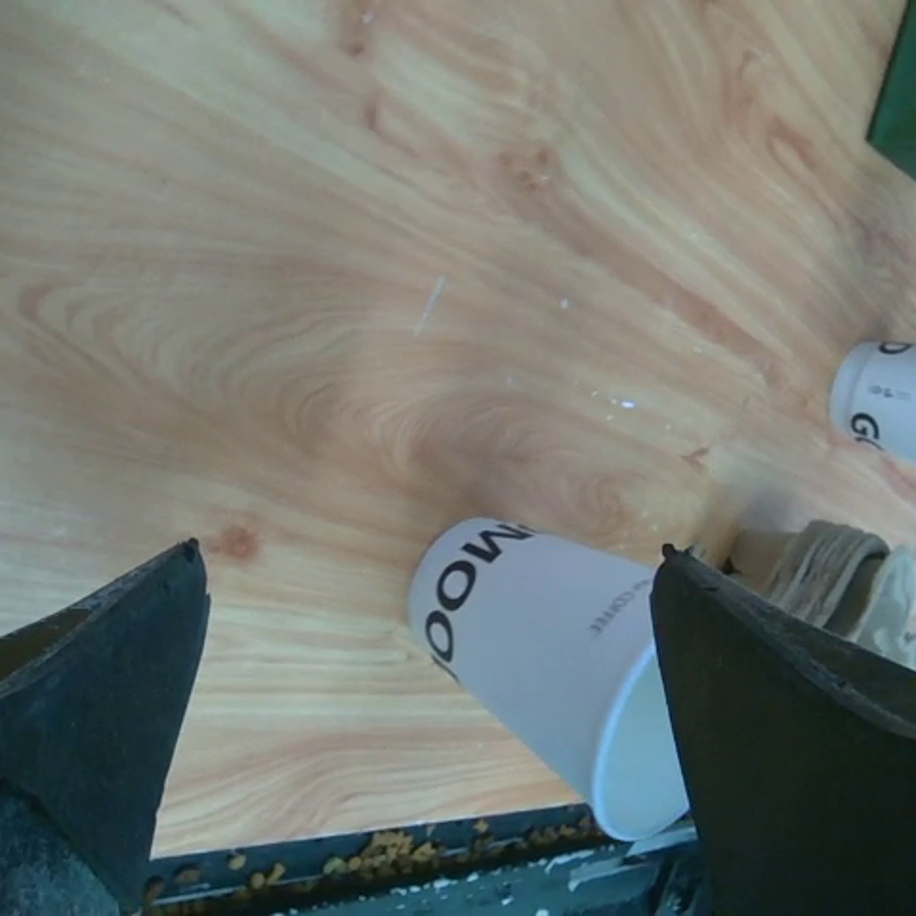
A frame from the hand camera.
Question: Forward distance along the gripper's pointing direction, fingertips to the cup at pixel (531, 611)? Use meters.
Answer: 0.055

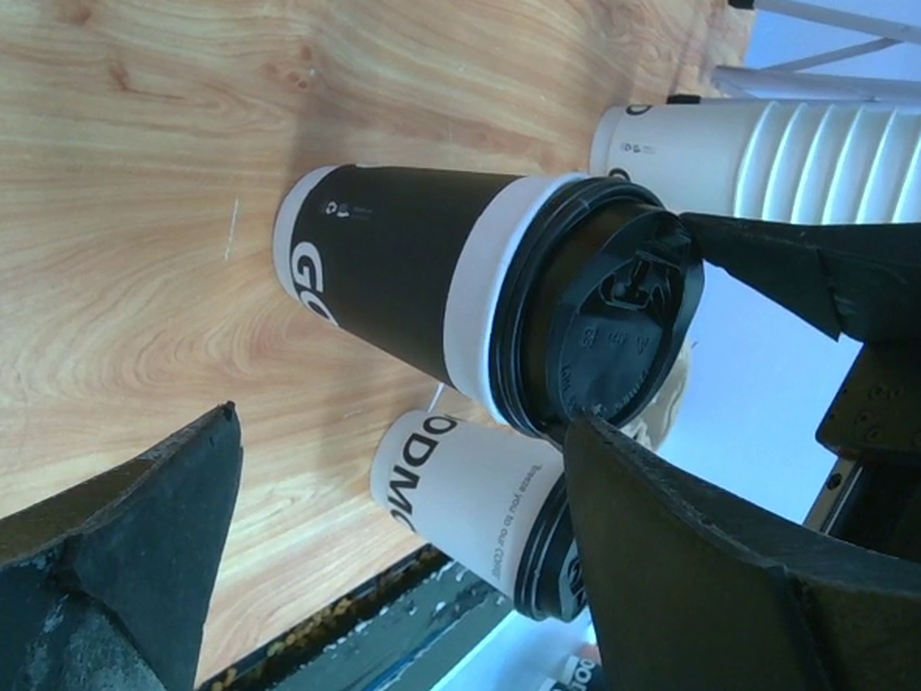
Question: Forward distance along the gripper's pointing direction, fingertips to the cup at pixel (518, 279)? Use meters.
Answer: 0.057

